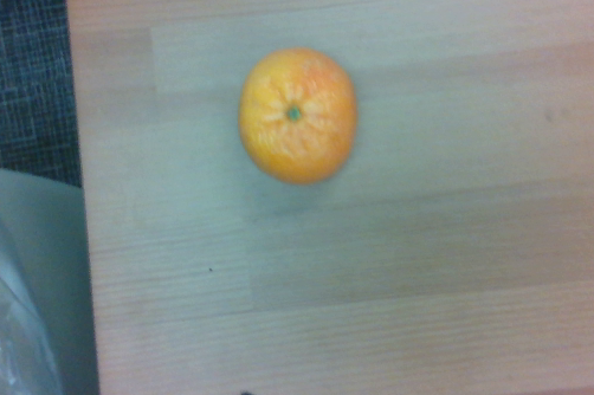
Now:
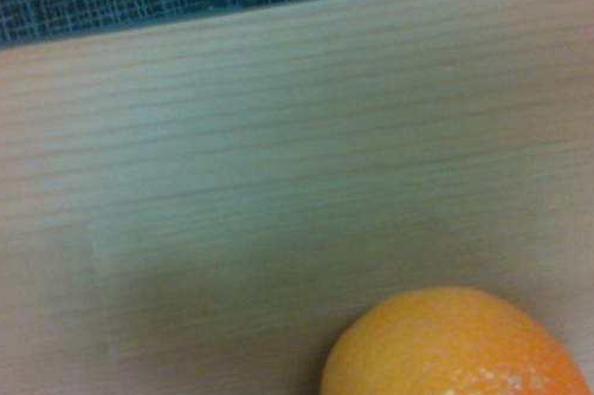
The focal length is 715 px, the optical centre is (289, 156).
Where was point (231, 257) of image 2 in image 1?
[215, 47]
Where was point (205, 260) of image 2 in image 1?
[203, 48]
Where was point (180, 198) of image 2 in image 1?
[193, 18]
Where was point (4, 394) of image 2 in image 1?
[105, 106]
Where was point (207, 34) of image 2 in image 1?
out of view
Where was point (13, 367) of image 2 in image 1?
[111, 94]
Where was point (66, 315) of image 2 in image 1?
[137, 71]
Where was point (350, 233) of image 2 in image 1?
[272, 39]
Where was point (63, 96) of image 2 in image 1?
out of view
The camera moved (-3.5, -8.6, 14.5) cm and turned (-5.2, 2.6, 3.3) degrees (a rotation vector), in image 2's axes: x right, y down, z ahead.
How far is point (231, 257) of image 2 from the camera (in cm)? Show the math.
In image 1: (215, 47)
Lens distortion: small
Corrected for the turn = (215, 47) rotated by (5.2, -2.6, -3.3) degrees = (172, -16)
Parallax in y = -16 - 257 = -273 px
Pixels from centre = -16 - 156 = -172 px
Depth = (focal length × move down - pixels from centre × move ahead) / parallax = (715 × (-8.6) - (-172) × 14.5) / (-273) = (-6149 - (-2494)) / (-273) = -3655 / (-273) = 13.4 cm
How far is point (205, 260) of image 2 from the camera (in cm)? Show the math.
In image 1: (203, 48)
Lens distortion: small
Corrected for the turn = (203, 48) rotated by (5.2, -2.6, -3.3) degrees = (160, -14)
Parallax in y = -14 - 260 = -274 px
Pixels from centre = -14 - 156 = -170 px
Depth = (focal length × move down - pixels from centre × move ahead) / parallax = (715 × (-8.6) - (-170) × 14.5) / (-274) = (-6149 - (-2465)) / (-274) = -3684 / (-274) = 13.4 cm
